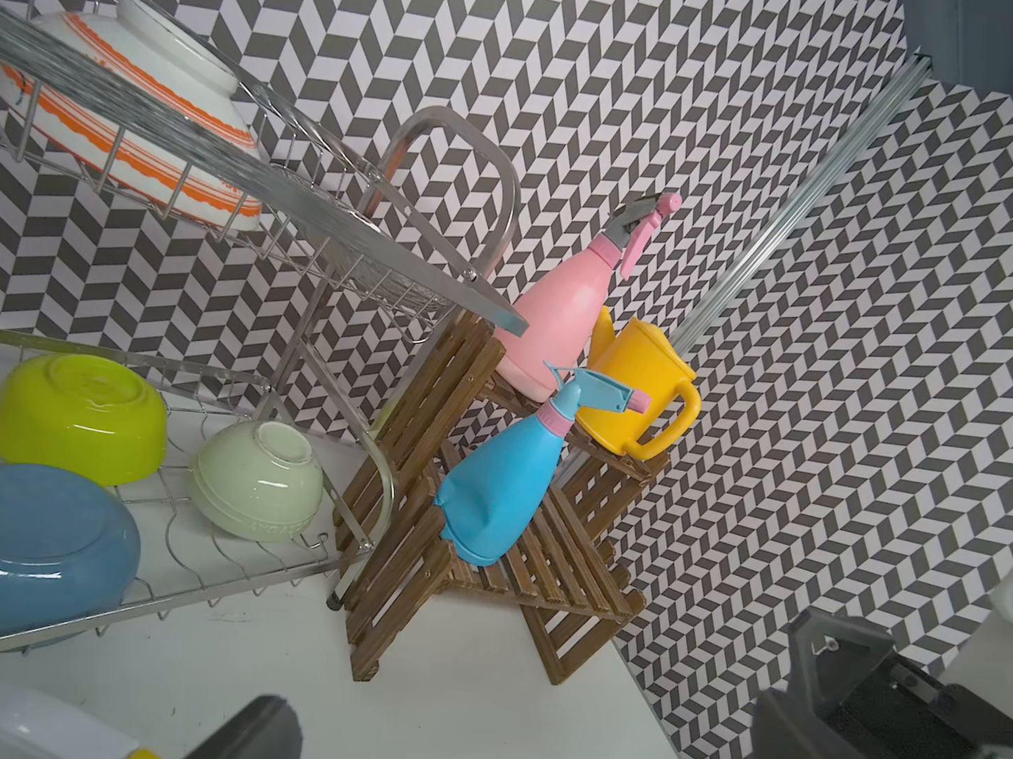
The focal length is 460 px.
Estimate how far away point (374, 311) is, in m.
0.60
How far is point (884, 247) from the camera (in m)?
0.72
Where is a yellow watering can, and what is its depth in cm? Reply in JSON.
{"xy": [638, 358], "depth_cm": 49.3}
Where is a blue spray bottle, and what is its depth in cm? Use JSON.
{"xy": [490, 494], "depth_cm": 40.2}
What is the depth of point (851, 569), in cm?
64.6
